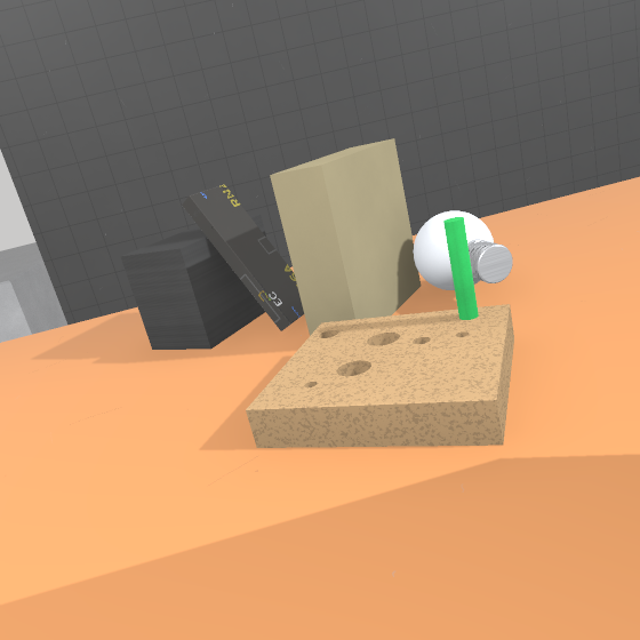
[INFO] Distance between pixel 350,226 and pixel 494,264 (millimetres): 95
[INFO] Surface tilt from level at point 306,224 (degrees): 90
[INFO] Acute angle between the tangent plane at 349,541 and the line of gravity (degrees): 90
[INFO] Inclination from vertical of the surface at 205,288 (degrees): 0
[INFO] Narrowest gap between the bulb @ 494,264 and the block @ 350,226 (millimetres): 5
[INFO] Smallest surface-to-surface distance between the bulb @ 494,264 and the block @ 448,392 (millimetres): 49
